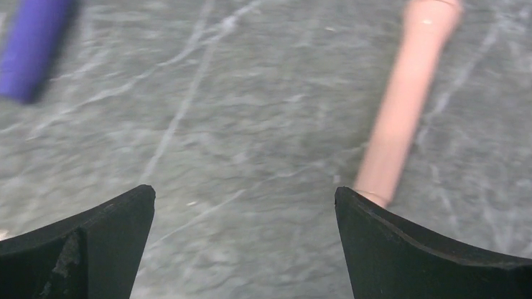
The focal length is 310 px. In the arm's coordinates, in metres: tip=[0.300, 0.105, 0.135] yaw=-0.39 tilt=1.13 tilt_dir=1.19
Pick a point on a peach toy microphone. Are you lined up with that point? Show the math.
Peach toy microphone: at (434, 9)
Spot straight below the gripper: (250, 213)
Offset right in the picture ~ 0.163 m
Offset up in the picture ~ 0.175 m
Picture right, in the arm's axes = (cos(yaw), sin(yaw)) = (cos(-0.39), sin(-0.39)) = (0.925, -0.380)
Picture up, in the arm's axes = (-sin(yaw), cos(yaw)) = (0.380, 0.925)
Move = offset right * picture right + offset up * picture up = 0.163 * (0.925, -0.380) + 0.175 * (0.380, 0.925) = (0.217, 0.100) m
Target = tip + move = (0.300, 0.105) + (0.217, 0.100) = (0.517, 0.205) m
Length of the move = sqrt(0.217**2 + 0.100**2) = 0.239 m
Lined up (within 0.02 m)? 0.239 >= 0.02, so no
